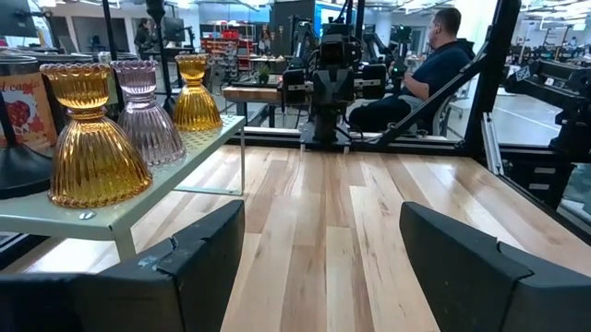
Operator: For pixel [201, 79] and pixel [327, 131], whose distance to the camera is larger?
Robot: Pixel [327, 131]
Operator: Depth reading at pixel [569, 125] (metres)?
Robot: 0.73 m
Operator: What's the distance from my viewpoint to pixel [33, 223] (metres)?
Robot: 0.20 m
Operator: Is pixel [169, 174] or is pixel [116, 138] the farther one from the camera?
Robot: Pixel [169, 174]
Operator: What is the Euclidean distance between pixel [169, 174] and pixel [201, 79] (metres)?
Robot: 0.18 m
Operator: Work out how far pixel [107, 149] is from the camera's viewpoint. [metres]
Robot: 0.23 m
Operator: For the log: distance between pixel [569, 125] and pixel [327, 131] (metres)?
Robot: 0.59 m
